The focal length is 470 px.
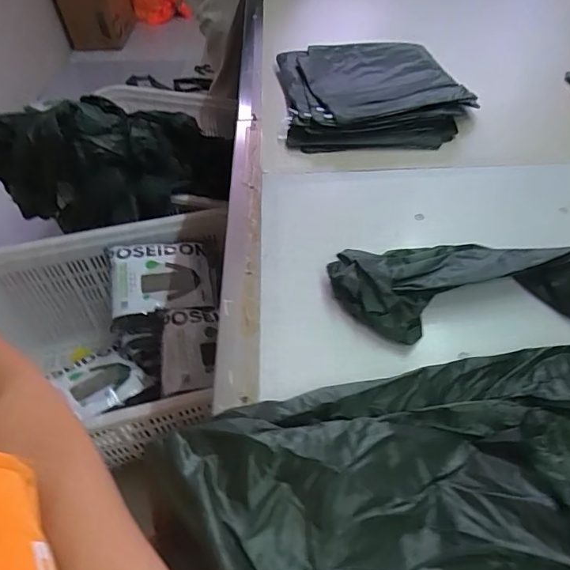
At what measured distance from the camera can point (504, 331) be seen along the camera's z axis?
21.48 inches

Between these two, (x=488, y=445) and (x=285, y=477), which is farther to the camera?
(x=488, y=445)

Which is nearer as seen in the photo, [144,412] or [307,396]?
[307,396]

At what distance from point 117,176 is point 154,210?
13.6cm

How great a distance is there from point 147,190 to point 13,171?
15.60 inches

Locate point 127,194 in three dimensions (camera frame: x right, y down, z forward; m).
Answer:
(-0.448, -0.260, 1.343)

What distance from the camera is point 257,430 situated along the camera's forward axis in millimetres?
425

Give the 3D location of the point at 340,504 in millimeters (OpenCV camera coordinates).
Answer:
(46, 181, 387)

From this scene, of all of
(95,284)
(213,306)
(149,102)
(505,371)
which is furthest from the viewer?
(149,102)

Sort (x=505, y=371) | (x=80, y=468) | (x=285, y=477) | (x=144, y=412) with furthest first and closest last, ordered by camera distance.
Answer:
(x=144, y=412)
(x=505, y=371)
(x=285, y=477)
(x=80, y=468)

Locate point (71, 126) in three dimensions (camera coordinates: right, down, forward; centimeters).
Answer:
(-57.8, -43.2, 127.9)

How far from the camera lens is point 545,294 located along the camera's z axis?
571 millimetres

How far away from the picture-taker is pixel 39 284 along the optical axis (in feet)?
4.317

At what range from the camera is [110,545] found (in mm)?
293

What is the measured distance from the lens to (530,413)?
45.6 cm

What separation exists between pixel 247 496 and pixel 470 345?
304 mm

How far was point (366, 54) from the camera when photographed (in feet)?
3.203

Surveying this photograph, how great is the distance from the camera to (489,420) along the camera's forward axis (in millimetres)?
457

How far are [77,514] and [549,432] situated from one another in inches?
16.52

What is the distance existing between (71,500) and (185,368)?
81.3 cm

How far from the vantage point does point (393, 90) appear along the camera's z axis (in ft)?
2.929

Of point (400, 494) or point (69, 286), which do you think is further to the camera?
point (69, 286)

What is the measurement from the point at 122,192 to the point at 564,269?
1.144m
